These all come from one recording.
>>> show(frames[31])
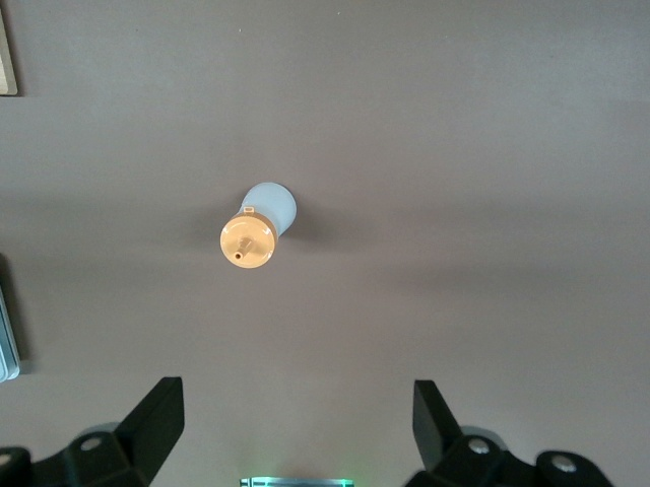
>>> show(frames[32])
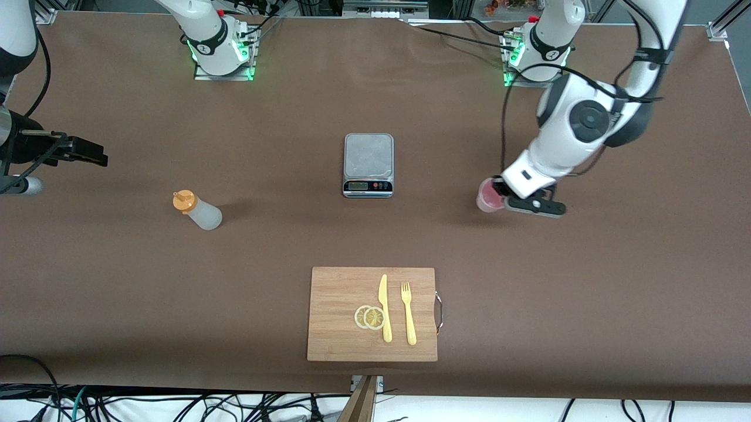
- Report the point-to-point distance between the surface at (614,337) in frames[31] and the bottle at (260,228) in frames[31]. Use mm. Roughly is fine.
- 567 mm
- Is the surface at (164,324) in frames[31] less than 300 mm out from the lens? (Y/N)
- N
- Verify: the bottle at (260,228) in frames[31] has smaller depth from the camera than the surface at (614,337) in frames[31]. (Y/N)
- Y
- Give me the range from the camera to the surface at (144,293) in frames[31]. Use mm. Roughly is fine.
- 569 mm
